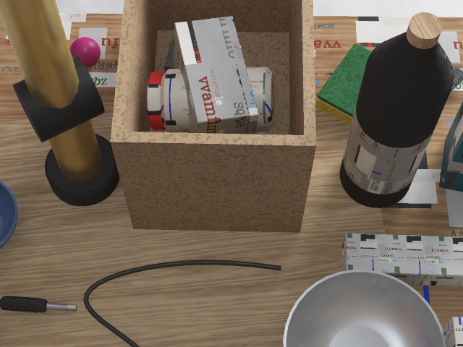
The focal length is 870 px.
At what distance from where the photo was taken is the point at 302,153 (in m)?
0.856

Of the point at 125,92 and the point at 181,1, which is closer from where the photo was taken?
the point at 125,92

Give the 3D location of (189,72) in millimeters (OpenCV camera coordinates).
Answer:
(-45, -107, 923)

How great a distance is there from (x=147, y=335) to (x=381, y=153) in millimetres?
332

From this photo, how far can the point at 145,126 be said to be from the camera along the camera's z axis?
1.047 m

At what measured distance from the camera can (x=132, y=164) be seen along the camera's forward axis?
0.886 metres

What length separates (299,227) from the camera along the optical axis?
1024 mm

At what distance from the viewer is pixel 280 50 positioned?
1.151 meters

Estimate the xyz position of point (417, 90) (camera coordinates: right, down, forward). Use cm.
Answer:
(17.8, -7.9, 83.2)

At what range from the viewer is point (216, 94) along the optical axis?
913mm

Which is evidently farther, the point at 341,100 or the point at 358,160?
the point at 341,100

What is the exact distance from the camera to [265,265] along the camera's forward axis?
1.014 meters

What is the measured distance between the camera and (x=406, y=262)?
983mm

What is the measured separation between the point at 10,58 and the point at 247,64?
0.315 m

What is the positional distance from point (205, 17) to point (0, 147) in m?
0.313

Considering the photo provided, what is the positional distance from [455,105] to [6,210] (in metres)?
0.579

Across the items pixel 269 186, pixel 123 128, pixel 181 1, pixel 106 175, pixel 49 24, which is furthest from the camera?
pixel 181 1

